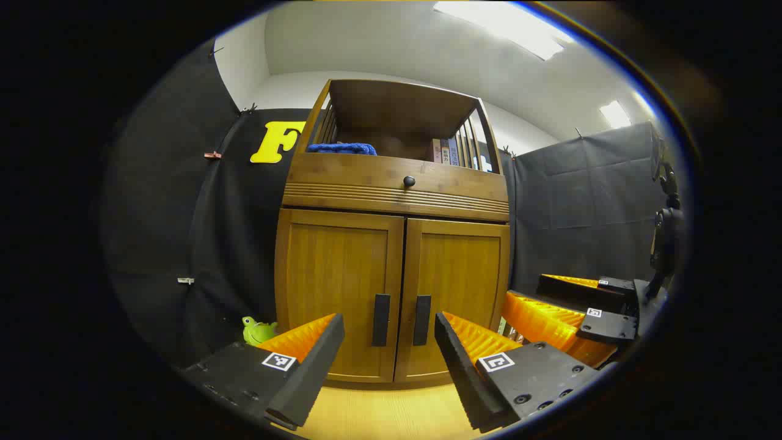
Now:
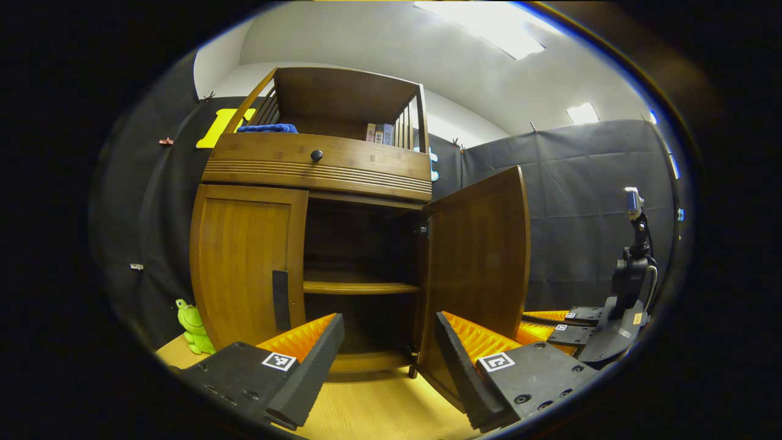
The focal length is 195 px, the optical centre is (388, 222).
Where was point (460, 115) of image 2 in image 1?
[505, 120]
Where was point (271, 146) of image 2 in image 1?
[358, 170]
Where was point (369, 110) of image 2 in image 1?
[429, 125]
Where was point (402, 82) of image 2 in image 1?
[462, 97]
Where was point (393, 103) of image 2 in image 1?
[453, 117]
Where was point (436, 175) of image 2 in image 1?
hidden
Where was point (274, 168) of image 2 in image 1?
[366, 194]
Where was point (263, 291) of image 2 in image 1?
[358, 312]
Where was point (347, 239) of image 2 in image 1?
hidden
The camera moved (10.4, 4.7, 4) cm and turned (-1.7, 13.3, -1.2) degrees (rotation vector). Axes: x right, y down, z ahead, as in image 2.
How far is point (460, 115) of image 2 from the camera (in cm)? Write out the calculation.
Same point in image 1: (505, 120)
Lens distortion: too large to triangulate
Depth ~ 164.1 cm
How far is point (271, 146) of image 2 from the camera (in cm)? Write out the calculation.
Same point in image 1: (358, 170)
Lens distortion: too large to triangulate
Depth ~ 35.7 cm
